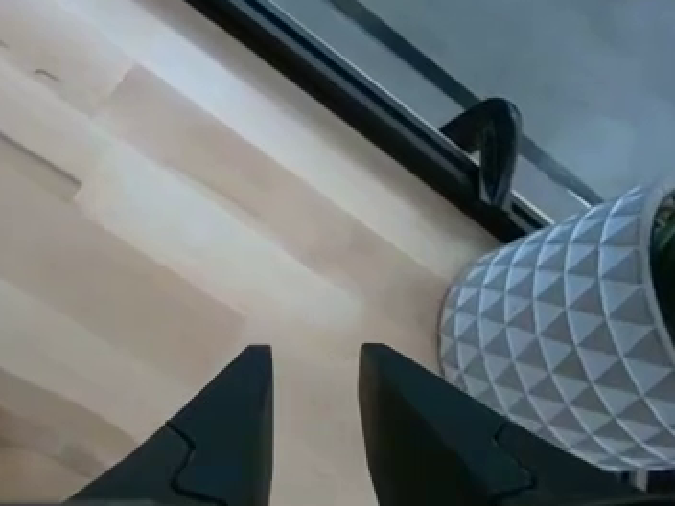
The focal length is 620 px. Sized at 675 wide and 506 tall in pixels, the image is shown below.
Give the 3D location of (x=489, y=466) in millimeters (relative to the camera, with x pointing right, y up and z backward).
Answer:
(16, -22, -66)

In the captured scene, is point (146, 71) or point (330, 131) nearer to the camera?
point (146, 71)

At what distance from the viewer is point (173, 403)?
26.9 cm

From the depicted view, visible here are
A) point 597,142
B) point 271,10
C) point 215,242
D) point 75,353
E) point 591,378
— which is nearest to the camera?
point 75,353

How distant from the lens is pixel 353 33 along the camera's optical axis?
1699mm

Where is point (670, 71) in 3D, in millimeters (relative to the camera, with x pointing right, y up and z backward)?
(1245, 682, -2512)

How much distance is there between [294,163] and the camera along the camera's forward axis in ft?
1.137

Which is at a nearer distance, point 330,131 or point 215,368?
point 215,368

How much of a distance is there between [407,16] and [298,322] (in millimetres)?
1690

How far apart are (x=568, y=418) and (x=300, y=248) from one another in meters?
0.152

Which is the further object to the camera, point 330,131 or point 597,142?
point 597,142

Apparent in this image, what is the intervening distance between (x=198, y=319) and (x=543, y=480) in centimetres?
24.0

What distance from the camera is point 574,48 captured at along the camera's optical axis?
2.224 m

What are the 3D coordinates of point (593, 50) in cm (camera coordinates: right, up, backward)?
(87.8, 69.9, -228.3)

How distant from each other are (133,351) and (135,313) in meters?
0.017

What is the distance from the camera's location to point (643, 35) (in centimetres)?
249.8

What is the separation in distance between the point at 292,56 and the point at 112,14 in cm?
9.9

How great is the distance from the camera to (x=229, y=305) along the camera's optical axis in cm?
29.9

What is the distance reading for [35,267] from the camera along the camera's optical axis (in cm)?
25.5

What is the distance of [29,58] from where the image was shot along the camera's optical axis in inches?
11.14

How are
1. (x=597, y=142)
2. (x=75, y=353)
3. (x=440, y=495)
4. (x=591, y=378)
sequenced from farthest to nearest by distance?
(x=597, y=142) > (x=591, y=378) > (x=75, y=353) > (x=440, y=495)

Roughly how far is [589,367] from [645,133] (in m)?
2.261

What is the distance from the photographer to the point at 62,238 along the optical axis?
0.265 meters
